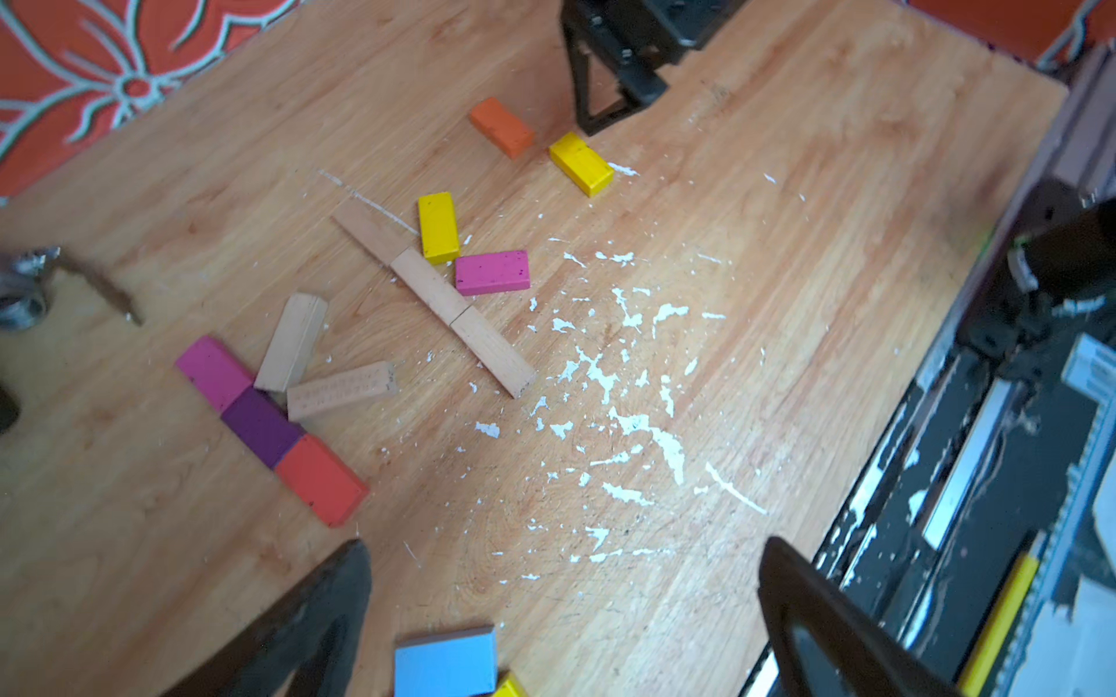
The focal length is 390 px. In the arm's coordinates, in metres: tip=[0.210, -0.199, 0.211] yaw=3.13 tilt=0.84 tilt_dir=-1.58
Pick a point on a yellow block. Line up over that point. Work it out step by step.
Yellow block: at (437, 227)
Where the gripper would land: (567, 519)
Offset right in the image ≈ -0.111 m
Offset up in the image ≈ 0.219 m
Image right, in the arm's axes = (cos(yaw), sin(yaw)) = (cos(3.13), sin(3.13)) = (-1.000, 0.012)
Image up, in the arm's axes = (-sin(yaw), cos(yaw)) = (-0.012, -1.000)
Move = offset right × image right + offset up × image up = -0.111 × (-1.000, 0.012) + 0.219 × (-0.012, -1.000) = (0.108, -0.220) m
New position = tip + move = (0.210, -0.199) + (0.108, -0.220) = (0.318, -0.419) m
Length of the move = √(0.108² + (-0.220)²) = 0.245 m
Lined up before moving (within 0.02 m)? 0.245 ≥ 0.02, so no
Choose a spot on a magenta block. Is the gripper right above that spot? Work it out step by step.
Magenta block: at (492, 272)
Where the gripper would land: (567, 519)
Offset right in the image ≈ -0.061 m
Offset up in the image ≈ 0.177 m
Image right, in the arm's axes = (cos(yaw), sin(yaw)) = (cos(3.13), sin(3.13)) = (-1.000, 0.012)
Image up, in the arm's axes = (-sin(yaw), cos(yaw)) = (-0.012, -1.000)
Move = offset right × image right + offset up × image up = -0.061 × (-1.000, 0.012) + 0.177 × (-0.012, -1.000) = (0.059, -0.178) m
New position = tip + move = (0.210, -0.199) + (0.059, -0.178) = (0.269, -0.377) m
Length of the move = √(0.059² + (-0.178)²) = 0.188 m
Lined up (within 0.02 m)? 0.188 ≥ 0.02, so no
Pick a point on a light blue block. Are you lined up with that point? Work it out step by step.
Light blue block: at (445, 664)
Where the gripper would land: (567, 519)
Offset right in the image ≈ -0.076 m
Offset up in the image ≈ -0.076 m
Image right, in the arm's axes = (cos(yaw), sin(yaw)) = (cos(3.13), sin(3.13)) = (-1.000, 0.012)
Image up, in the arm's axes = (-sin(yaw), cos(yaw)) = (-0.012, -1.000)
Move = offset right × image right + offset up × image up = -0.076 × (-1.000, 0.012) + (-0.076) × (-0.012, -1.000) = (0.077, 0.075) m
New position = tip + move = (0.210, -0.199) + (0.077, 0.075) = (0.287, -0.124) m
Length of the move = √(0.077² + 0.075²) = 0.107 m
Lined up (within 0.02 m)? 0.107 ≥ 0.02, so no
